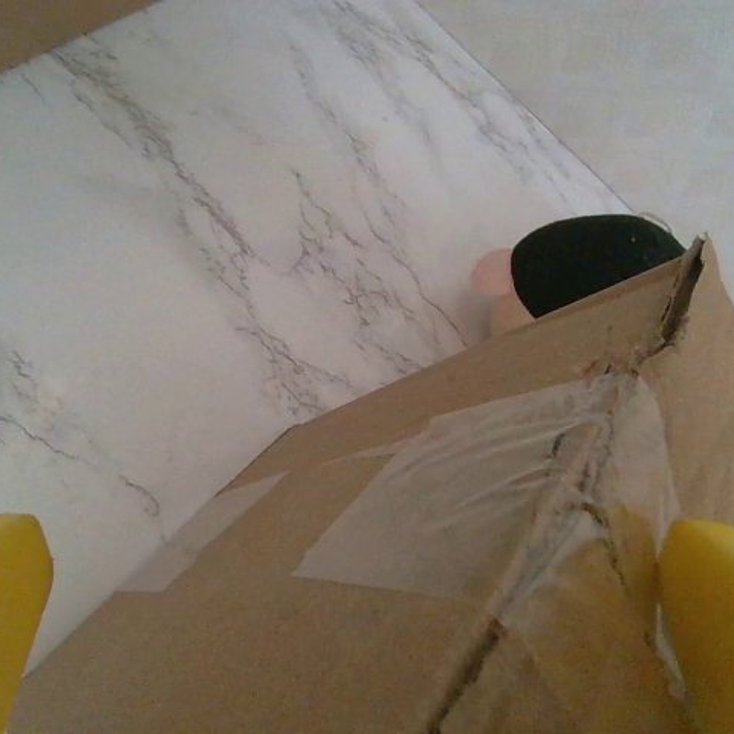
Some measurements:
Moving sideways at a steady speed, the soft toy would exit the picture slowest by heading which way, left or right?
left
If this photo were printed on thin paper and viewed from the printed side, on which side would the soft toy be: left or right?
right
